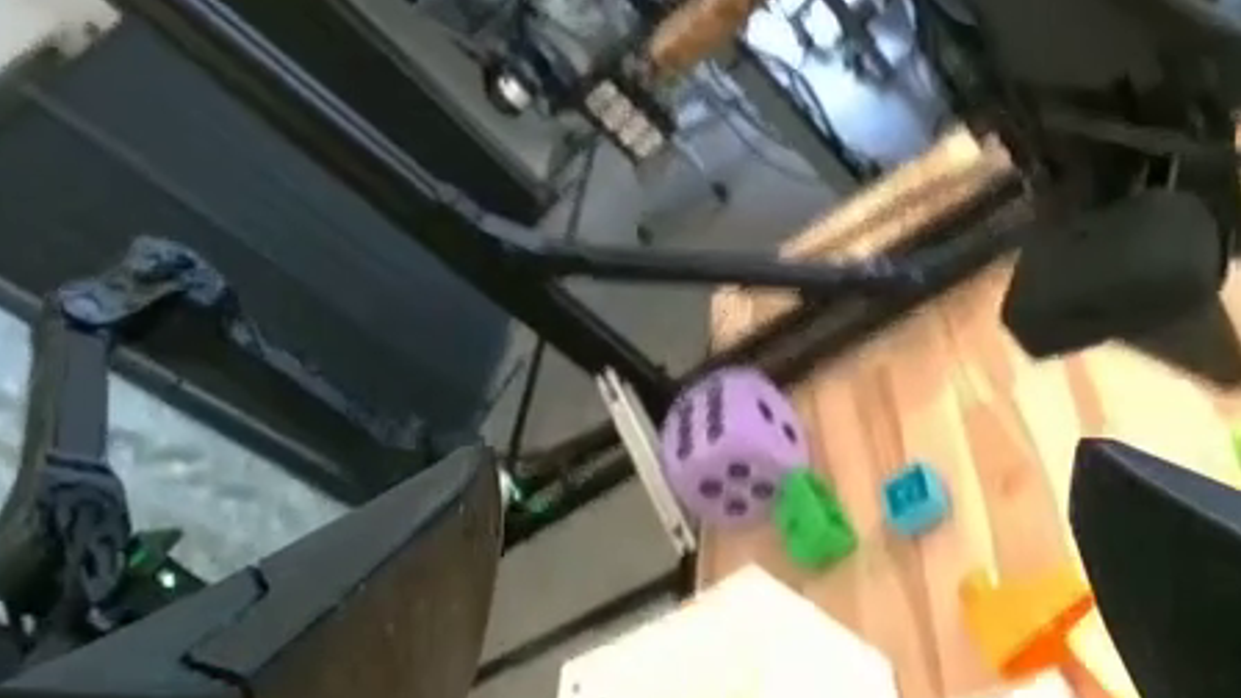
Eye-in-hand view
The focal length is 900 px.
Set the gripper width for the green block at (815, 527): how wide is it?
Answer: 1.7 inches
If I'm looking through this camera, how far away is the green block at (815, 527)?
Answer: 22.6 inches
